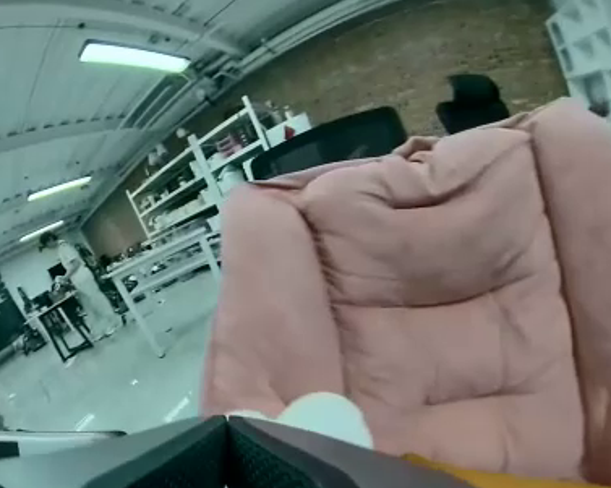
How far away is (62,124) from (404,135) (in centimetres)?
377.5

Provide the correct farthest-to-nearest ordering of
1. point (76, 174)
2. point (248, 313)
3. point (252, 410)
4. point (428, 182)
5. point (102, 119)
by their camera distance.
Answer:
point (76, 174)
point (102, 119)
point (428, 182)
point (248, 313)
point (252, 410)

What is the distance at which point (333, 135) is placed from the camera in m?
0.76

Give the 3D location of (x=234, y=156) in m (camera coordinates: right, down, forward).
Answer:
(-0.847, -1.133, 3.025)

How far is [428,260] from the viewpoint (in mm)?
324

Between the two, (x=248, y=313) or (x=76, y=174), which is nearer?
(x=248, y=313)

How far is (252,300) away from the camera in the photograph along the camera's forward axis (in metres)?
0.28

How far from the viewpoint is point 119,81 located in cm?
222.4

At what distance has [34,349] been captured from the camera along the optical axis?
9.223 feet

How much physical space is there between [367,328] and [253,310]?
16.1 cm

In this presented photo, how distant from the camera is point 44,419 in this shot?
0.90 meters

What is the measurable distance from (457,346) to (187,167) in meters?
3.95

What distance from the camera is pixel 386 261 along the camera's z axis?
334 millimetres

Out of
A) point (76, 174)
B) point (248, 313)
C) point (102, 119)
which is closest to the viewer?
point (248, 313)

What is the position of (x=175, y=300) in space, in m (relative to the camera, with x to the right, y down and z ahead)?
(-1.707, 0.720, 2.884)

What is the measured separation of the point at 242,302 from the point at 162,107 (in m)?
3.87

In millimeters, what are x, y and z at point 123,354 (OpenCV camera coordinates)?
(-1697, 1012, 1735)

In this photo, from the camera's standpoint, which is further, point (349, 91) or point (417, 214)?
point (349, 91)

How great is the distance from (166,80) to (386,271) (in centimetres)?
348.4

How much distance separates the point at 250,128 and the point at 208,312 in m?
2.31

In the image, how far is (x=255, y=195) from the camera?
38.1cm

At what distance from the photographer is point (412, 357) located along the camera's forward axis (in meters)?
0.31

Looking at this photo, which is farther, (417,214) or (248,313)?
(417,214)
